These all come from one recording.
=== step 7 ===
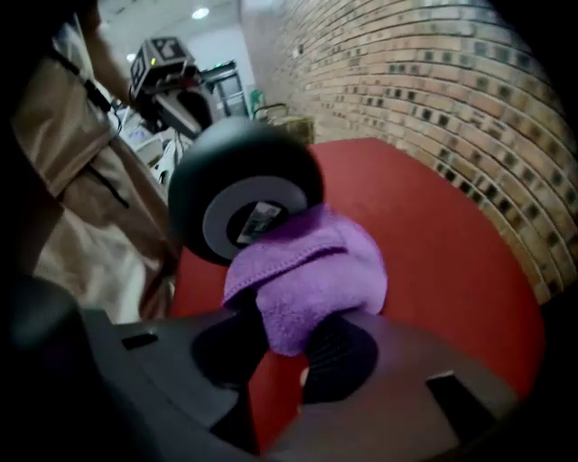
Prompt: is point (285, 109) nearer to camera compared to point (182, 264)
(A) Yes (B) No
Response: B

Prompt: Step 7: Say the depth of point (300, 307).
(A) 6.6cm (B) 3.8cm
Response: A

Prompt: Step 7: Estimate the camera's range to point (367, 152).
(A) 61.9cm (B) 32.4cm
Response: B

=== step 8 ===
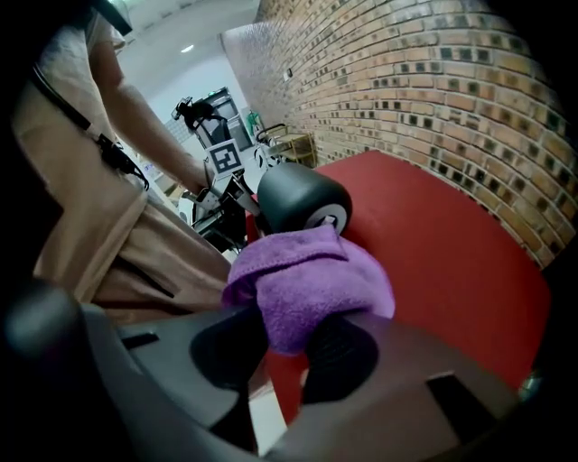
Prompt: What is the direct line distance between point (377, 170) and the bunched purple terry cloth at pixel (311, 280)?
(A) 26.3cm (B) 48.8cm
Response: B

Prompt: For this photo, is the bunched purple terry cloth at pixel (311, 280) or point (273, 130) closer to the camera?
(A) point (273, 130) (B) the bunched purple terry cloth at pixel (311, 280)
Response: B

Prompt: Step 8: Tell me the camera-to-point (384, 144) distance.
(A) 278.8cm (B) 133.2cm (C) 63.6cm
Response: C

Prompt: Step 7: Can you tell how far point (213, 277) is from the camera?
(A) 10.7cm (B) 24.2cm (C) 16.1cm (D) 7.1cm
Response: C

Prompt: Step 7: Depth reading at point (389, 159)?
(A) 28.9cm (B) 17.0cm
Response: A

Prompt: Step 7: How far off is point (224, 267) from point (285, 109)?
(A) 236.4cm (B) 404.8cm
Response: A

